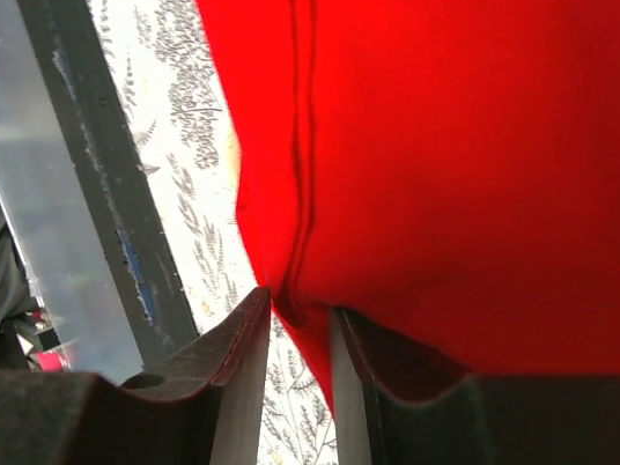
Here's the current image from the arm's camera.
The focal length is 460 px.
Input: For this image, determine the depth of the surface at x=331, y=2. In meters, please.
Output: Around 0.094 m.
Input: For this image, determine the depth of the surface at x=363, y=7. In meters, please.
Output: Around 0.089 m.
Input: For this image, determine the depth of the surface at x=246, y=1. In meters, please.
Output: Around 0.106 m.
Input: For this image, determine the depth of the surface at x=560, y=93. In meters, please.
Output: Around 0.076 m.
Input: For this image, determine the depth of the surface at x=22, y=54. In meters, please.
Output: Around 0.378 m.
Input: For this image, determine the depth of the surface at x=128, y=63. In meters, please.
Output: Around 0.246 m.
